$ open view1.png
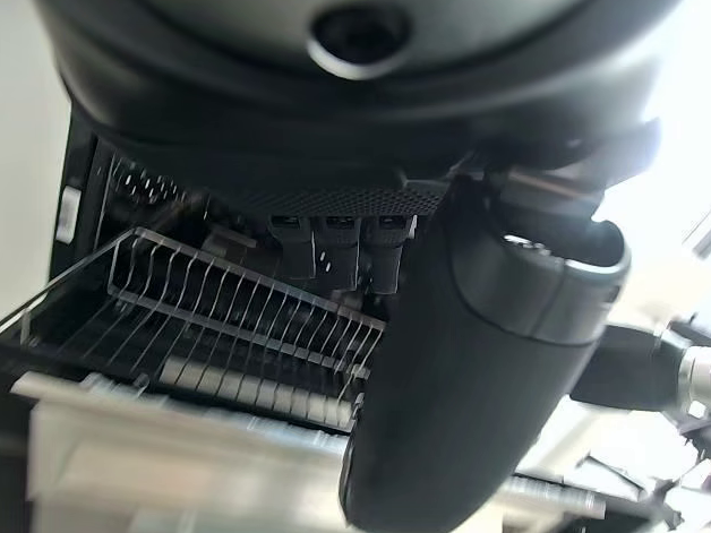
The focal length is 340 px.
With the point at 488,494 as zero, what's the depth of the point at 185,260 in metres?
0.341 meters

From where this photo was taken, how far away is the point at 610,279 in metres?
0.058 meters

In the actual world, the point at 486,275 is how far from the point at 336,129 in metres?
0.034 meters

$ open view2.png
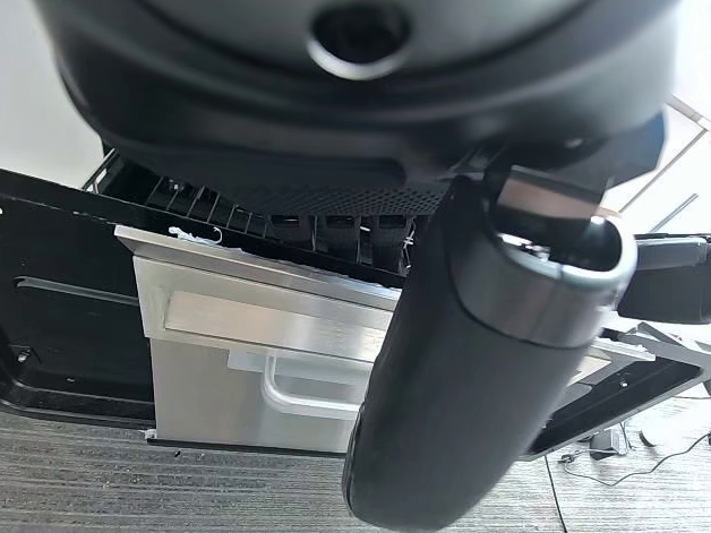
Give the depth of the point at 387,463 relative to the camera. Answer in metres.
0.082 meters

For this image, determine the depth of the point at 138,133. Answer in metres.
0.055 meters

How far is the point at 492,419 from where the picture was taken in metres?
0.067 meters

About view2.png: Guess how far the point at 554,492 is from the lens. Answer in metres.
0.762 meters

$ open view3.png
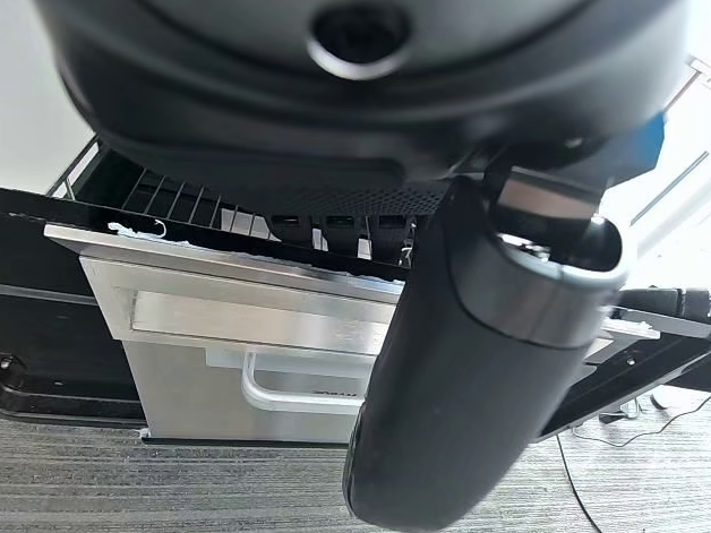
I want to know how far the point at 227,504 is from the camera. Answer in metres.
0.548 meters

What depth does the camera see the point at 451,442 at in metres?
0.070 meters

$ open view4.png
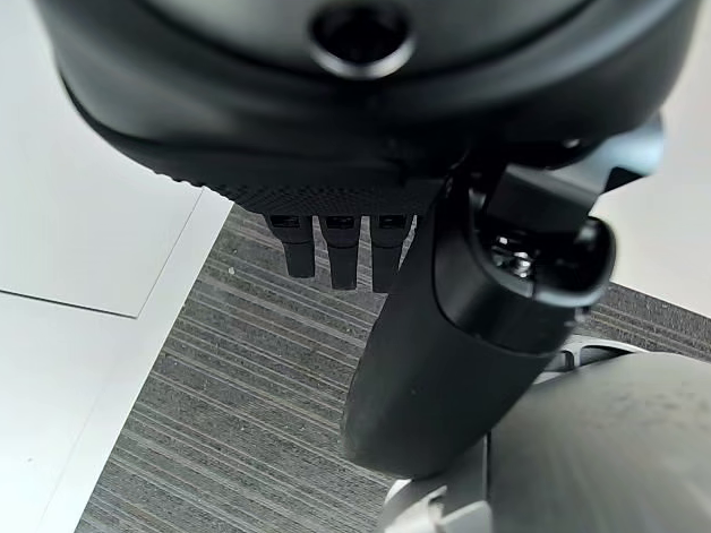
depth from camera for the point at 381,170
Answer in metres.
0.063 meters

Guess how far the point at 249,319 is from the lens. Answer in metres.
0.607 meters

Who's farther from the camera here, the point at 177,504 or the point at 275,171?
the point at 177,504

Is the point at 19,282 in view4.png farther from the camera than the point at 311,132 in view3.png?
yes

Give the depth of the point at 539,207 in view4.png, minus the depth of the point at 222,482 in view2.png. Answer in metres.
-0.501 meters

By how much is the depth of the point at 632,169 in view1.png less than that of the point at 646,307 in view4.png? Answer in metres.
0.472 meters

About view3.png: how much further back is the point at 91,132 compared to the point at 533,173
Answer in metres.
0.351 meters

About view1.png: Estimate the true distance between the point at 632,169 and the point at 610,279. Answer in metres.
0.019 meters

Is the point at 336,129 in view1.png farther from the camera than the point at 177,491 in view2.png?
no

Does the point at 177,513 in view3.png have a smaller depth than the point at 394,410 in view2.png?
no

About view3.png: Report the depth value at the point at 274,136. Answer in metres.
0.053 meters

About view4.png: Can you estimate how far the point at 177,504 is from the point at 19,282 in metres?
0.409 meters

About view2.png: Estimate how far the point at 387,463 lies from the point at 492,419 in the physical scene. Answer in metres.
0.030 meters

